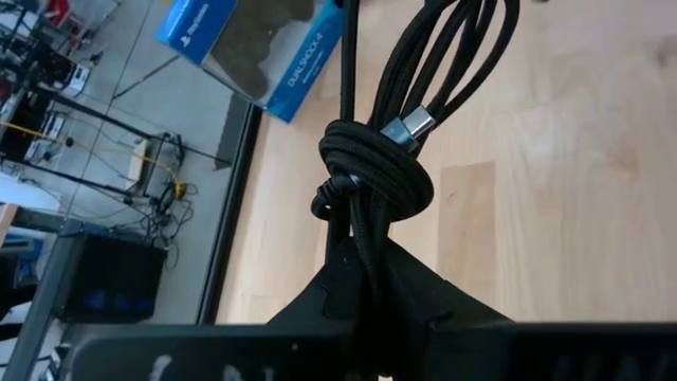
To face the knot at (367, 163) head-on, the arm should shift in its camera frame up.
The image puts the knot at (367, 163) at a depth of 0.10 m.
